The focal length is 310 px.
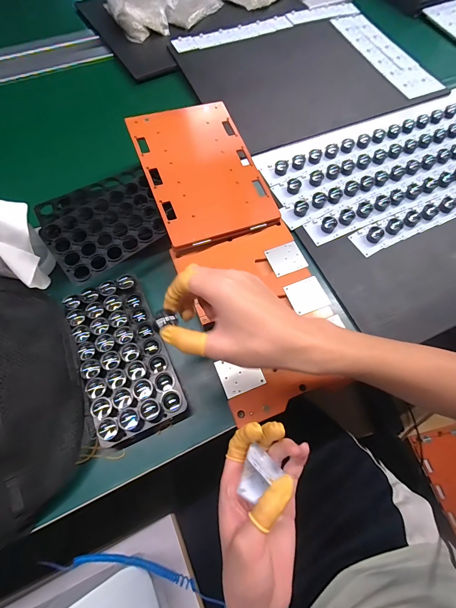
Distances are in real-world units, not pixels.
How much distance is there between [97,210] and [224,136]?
0.22 metres

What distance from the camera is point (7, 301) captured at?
384mm

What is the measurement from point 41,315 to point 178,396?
0.655 feet

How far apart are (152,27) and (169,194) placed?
1.719ft

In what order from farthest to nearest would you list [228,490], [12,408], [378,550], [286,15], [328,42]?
[286,15], [328,42], [378,550], [12,408], [228,490]

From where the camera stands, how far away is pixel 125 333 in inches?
14.73

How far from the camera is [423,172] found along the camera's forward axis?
1.712ft

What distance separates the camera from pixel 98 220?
1.347ft

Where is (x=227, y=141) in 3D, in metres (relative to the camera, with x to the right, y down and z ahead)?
(-0.001, -0.249, 0.468)

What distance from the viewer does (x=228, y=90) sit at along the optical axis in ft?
1.98

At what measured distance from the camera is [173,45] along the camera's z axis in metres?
0.66

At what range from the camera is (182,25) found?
0.68m

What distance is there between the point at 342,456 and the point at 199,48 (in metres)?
0.87

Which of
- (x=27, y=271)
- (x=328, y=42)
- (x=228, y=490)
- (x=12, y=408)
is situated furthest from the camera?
(x=328, y=42)

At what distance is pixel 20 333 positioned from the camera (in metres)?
0.37

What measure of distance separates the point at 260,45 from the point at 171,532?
942 mm

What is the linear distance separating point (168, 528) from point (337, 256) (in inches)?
19.98

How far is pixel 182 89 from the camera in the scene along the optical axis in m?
0.64

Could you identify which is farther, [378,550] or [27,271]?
[378,550]

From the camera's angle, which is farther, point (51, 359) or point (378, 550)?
point (378, 550)

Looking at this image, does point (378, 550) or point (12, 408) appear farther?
point (378, 550)

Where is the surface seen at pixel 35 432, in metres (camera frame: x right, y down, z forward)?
(-0.211, 0.141, 0.336)

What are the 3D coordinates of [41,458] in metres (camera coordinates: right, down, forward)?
(-0.202, 0.168, 0.331)
